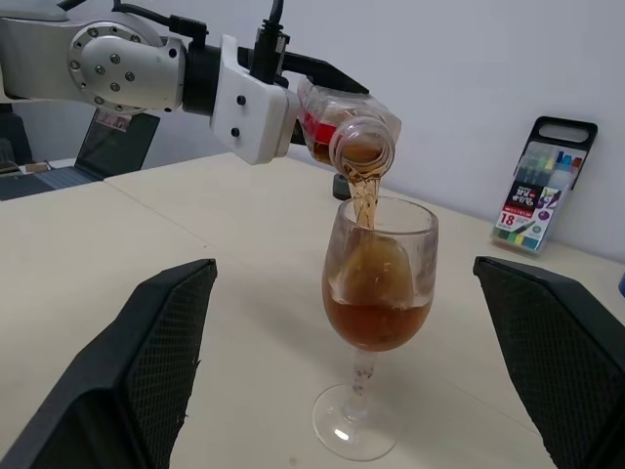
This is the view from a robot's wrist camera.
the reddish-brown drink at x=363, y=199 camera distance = 23.4 cm
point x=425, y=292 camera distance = 21.3 cm
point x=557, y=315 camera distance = 7.1 cm
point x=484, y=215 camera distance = 65.4 cm
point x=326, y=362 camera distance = 34.1 cm
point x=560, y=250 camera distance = 57.5 cm
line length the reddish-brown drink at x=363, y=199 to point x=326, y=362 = 17.2 cm
